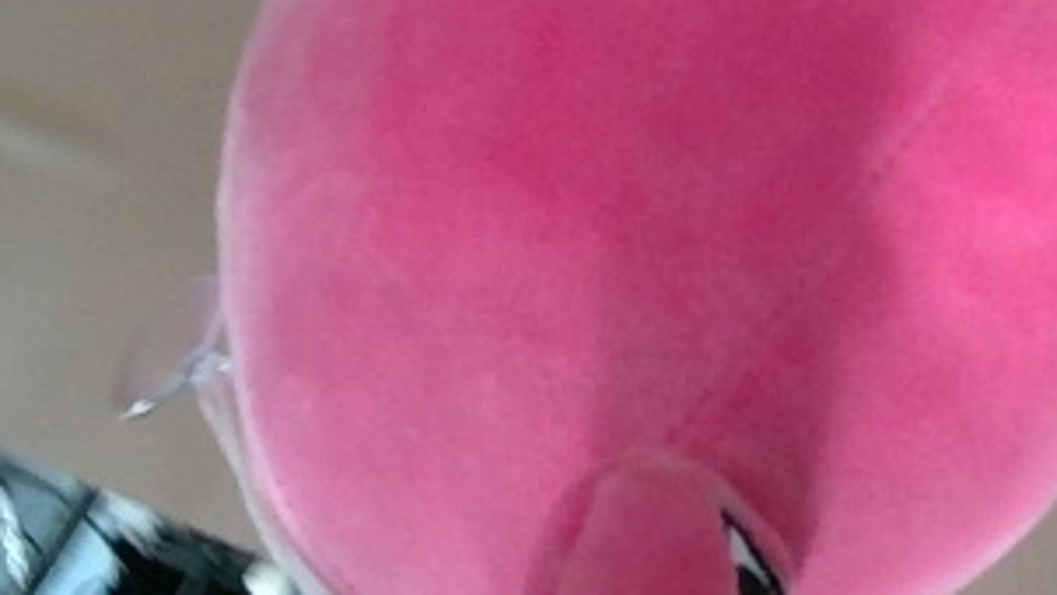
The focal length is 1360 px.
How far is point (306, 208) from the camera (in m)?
0.192
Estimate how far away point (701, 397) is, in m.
0.167
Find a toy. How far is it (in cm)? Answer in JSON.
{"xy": [726, 138], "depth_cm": 17.9}
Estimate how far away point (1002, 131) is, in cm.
18.2
